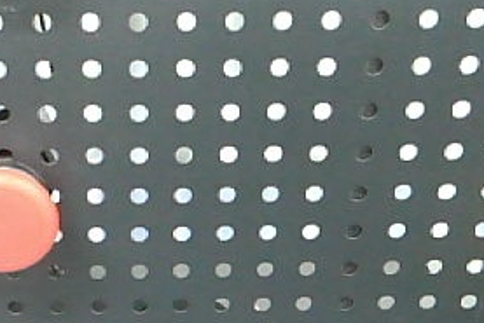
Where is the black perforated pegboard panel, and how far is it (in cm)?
(313, 103), 29.4 cm
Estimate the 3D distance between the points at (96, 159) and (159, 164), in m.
0.022
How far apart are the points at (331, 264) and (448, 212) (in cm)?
4.7
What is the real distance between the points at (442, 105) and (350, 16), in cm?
4.7
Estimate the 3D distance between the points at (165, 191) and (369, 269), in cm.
8.4
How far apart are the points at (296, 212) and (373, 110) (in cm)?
4.5
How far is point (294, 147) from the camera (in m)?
0.301
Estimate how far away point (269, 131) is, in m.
0.299
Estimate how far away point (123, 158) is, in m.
0.303
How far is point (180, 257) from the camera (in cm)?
32.1
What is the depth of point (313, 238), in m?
0.317
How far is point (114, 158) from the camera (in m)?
0.303
